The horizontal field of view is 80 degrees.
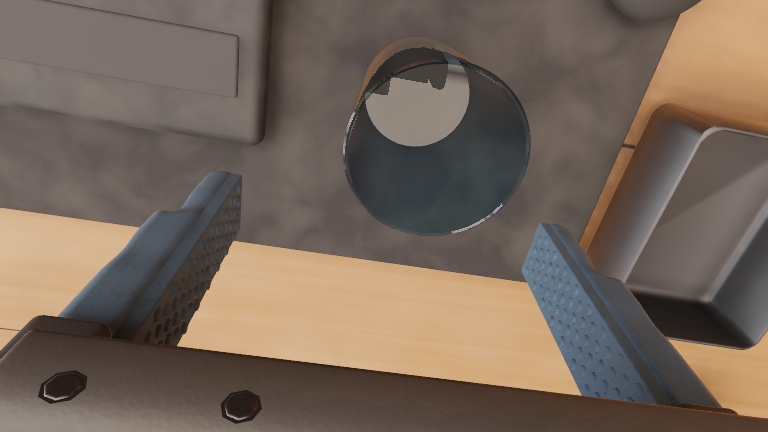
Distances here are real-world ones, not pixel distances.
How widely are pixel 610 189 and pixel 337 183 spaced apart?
7.68 inches

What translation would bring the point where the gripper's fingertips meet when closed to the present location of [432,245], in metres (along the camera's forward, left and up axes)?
(0.183, -0.033, -0.019)

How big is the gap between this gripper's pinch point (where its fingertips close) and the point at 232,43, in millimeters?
161

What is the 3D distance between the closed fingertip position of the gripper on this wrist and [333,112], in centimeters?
15.6

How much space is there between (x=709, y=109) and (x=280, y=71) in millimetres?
279

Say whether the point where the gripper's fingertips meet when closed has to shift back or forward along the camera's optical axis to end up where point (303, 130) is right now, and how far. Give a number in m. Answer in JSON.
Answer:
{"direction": "forward", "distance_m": 0.141}

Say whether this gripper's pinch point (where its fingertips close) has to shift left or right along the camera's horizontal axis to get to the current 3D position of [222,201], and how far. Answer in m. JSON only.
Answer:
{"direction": "left", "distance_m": 0.046}

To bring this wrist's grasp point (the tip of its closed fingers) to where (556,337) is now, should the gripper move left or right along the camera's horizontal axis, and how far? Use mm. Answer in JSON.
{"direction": "right", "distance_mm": 47}

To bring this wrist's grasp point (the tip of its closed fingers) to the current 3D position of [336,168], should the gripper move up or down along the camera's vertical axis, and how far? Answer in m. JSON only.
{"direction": "up", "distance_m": 0.035}

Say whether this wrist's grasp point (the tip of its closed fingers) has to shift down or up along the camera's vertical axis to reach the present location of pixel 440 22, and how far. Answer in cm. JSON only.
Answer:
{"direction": "up", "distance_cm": 11.5}

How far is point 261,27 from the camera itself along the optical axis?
0.818ft

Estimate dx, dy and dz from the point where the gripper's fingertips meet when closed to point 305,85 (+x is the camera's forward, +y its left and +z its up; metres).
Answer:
(0.128, 0.050, 0.083)

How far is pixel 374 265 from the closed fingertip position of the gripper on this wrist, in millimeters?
208

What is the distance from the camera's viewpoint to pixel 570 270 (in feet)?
0.420

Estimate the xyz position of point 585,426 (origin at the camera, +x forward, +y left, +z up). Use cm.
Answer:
(6.3, -2.8, -2.9)

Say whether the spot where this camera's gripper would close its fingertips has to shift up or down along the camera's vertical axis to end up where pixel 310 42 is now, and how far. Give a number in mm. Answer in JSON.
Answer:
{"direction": "up", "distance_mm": 105}

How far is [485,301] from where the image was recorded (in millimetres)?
376

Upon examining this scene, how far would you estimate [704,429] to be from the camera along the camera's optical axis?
6.7cm

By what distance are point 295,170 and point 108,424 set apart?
26.2 centimetres

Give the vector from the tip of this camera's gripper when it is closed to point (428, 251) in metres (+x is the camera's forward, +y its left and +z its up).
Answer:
(0.185, -0.031, -0.023)
